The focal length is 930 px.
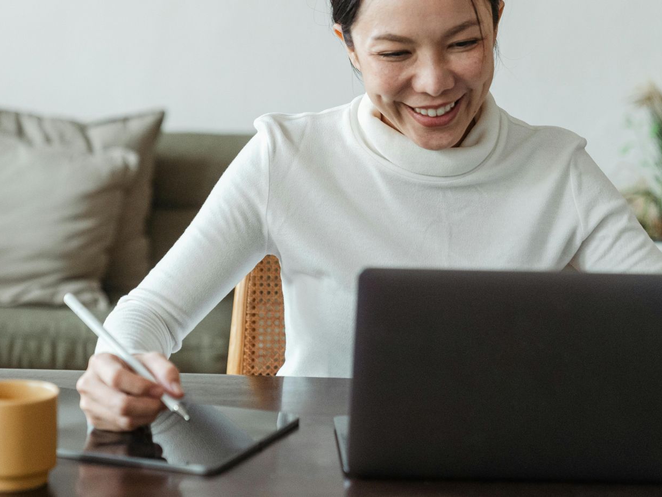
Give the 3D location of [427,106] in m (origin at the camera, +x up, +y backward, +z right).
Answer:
(0.18, -1.16, 0.12)

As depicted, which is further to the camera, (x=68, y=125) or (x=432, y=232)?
(x=68, y=125)

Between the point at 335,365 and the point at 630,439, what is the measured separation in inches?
22.4

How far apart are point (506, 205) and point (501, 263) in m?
0.08

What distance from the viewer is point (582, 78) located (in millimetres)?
2874

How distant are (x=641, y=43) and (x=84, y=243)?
174cm

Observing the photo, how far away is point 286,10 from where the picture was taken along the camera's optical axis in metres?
2.90

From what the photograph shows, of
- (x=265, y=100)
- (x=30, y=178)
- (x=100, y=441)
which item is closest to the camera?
(x=100, y=441)

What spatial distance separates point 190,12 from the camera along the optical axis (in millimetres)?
2904

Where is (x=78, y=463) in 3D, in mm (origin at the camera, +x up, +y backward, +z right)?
(-168, -723, -198)

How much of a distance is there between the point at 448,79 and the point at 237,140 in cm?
168

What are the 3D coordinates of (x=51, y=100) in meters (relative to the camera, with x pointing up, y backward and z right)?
(0.47, -2.96, -0.90)

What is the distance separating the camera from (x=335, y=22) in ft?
4.04

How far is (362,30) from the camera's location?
1146mm

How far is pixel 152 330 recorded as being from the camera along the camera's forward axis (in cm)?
106

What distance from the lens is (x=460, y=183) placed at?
1208 millimetres

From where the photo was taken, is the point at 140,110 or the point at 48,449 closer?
the point at 48,449

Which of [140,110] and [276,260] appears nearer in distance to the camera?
[276,260]

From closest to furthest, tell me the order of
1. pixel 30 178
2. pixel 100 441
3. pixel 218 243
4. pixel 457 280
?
1. pixel 457 280
2. pixel 100 441
3. pixel 218 243
4. pixel 30 178

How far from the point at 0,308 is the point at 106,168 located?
0.46 metres

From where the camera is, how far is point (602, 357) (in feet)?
2.17

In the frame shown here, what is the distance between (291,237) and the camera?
3.97ft

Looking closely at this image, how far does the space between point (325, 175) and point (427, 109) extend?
16 cm
